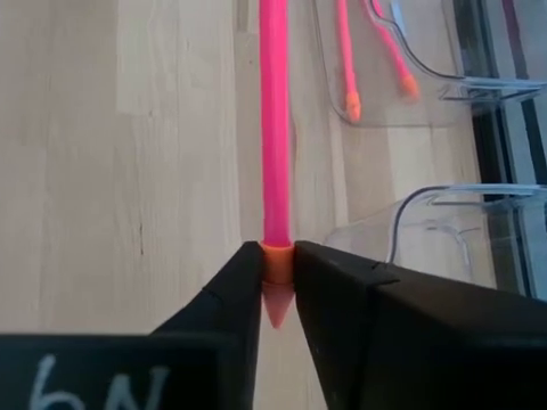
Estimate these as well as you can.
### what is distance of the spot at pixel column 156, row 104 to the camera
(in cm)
28.1 cm

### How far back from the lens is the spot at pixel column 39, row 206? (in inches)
9.4 in

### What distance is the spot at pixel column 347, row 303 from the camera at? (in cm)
7.1 cm

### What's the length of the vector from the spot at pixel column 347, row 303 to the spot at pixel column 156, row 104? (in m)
0.255 m

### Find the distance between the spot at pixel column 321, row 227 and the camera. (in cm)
30.9 cm

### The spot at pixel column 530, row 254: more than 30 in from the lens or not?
no

